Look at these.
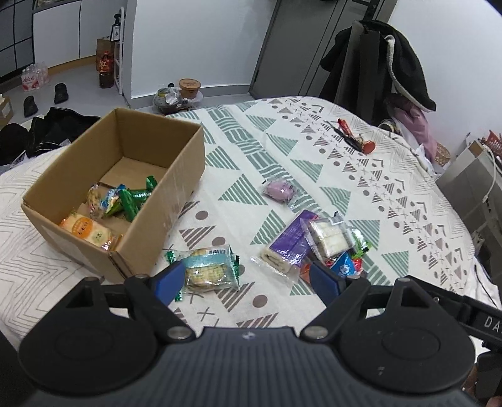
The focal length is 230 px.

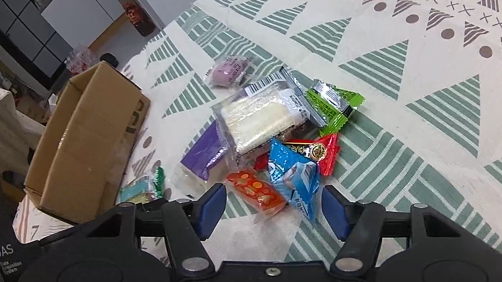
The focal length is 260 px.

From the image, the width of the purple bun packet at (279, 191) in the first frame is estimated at 0.05 metres.
